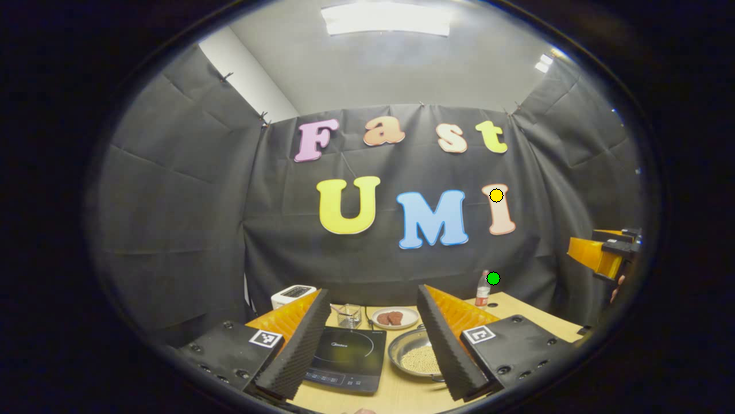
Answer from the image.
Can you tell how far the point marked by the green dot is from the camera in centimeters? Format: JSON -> {"value_cm": 78}
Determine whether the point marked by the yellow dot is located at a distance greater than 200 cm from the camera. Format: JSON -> {"value": false}
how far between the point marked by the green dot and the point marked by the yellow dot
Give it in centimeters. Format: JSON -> {"value_cm": 54}
